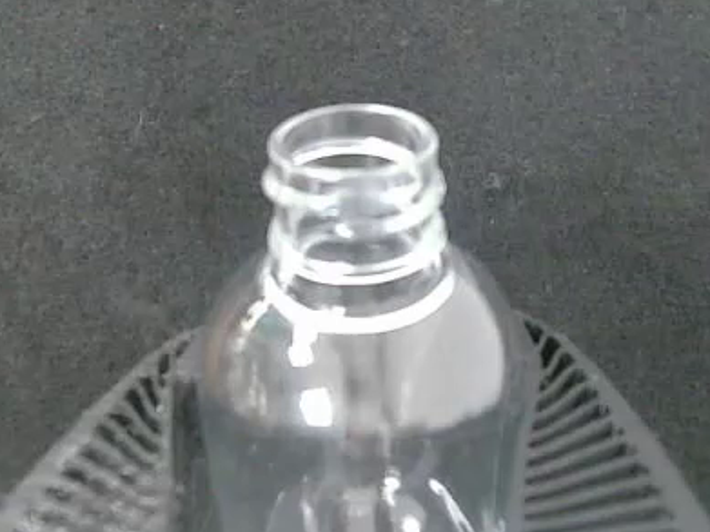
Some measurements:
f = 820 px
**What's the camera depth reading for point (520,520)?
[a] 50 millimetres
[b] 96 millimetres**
b

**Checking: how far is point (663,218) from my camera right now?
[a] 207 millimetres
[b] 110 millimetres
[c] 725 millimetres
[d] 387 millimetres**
a

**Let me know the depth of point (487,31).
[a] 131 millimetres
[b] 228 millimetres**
b

